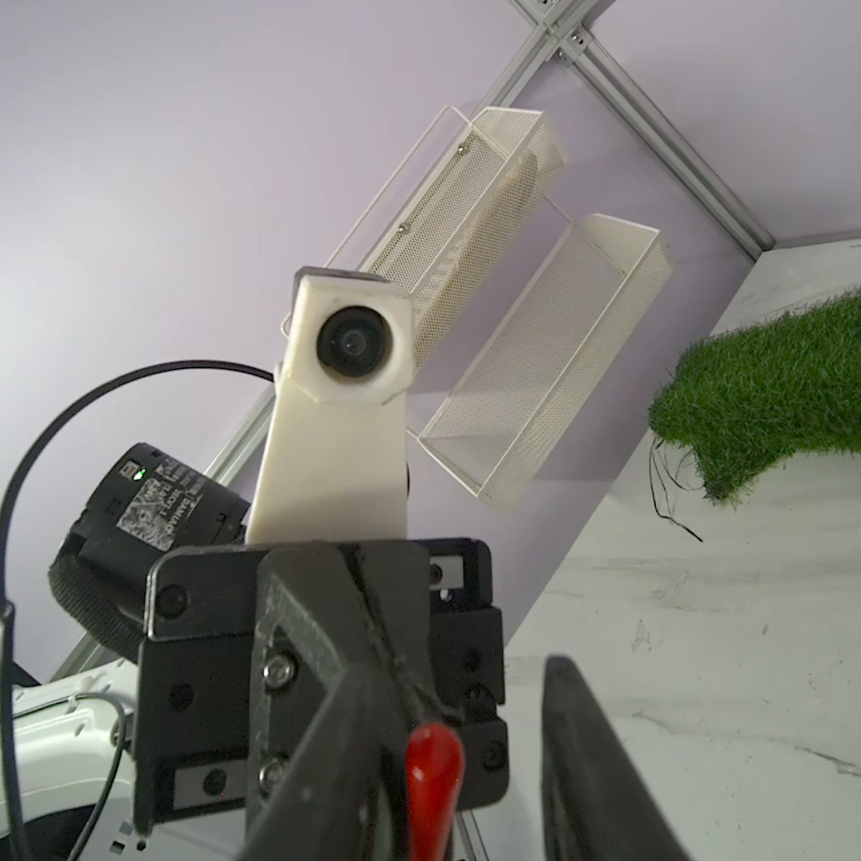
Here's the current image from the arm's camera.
Prompt: lateral delta fingertips to the bare screw at 281,665
Use centimetres.
Response: left 4.1cm

Prompt: From the tips of the fingers, how far forward along the approach axis is the bare screw at 281,665 in centimetres?
Response: 3.2cm

